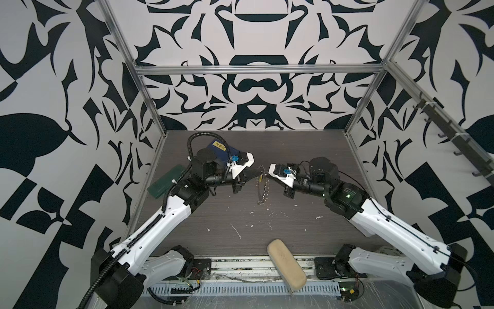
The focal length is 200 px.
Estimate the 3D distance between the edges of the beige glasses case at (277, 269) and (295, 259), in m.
0.076
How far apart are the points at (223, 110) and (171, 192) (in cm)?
72.4
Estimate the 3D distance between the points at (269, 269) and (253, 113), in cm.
81.0
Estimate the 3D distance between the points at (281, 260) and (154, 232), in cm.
50.4
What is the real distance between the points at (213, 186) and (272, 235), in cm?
41.2
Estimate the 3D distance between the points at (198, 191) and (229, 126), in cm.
75.9
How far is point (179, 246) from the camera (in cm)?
68.5
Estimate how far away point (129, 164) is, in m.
0.929
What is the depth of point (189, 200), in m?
0.509
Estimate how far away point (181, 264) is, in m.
0.627
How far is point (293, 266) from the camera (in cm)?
73.1
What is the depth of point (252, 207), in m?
0.919
